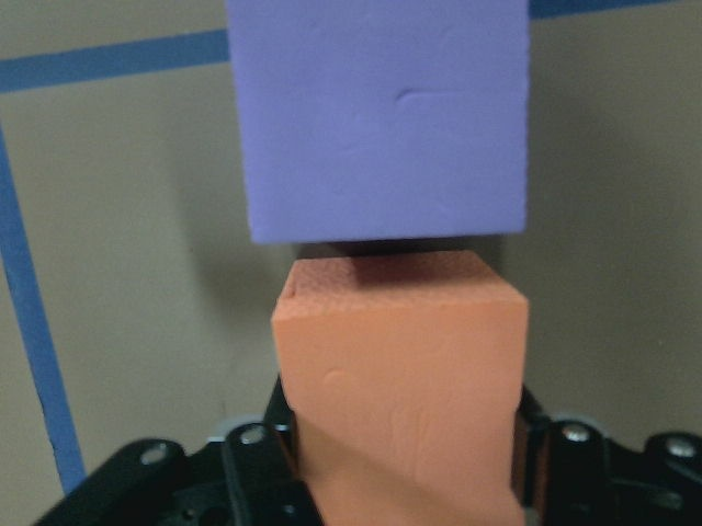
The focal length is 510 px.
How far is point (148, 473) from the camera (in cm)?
9.7
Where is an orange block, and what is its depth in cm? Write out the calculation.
Location: (400, 347)
Endpoints: (284, 388), (520, 388)
Size in the image = 520 - 284 = 236 px
Actual size ≈ 5.5 cm
Distance from the camera = focal length * actual size / size in the image = 510 * 5.5 / 236 = 11.9 cm
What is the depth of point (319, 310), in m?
0.12
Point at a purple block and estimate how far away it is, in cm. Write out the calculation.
Location: (384, 106)
Endpoints: (239, 121), (525, 121)
Size in the image = 525 - 239 = 286 px
Actual size ≈ 6.0 cm
Distance from the camera = focal length * actual size / size in the image = 510 * 6.0 / 286 = 10.7 cm
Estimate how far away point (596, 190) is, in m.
0.17
